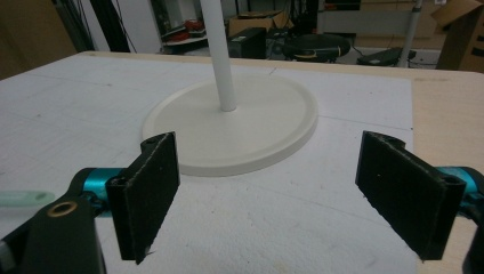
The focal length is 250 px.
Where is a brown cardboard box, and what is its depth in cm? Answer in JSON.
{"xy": [274, 18], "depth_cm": 219.9}
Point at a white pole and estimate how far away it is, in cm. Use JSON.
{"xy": [219, 53], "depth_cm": 25.1}
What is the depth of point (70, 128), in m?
0.330
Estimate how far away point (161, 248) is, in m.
0.170
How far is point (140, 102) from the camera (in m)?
0.371
